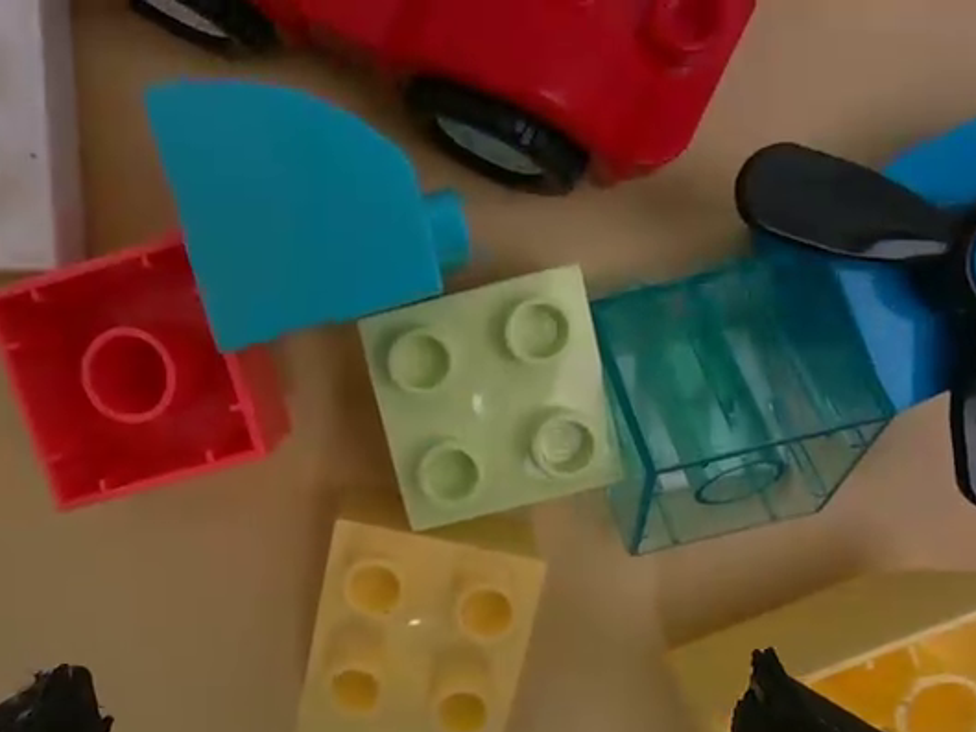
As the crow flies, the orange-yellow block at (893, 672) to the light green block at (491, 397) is 3 inches.
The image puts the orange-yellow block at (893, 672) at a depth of 4 inches.
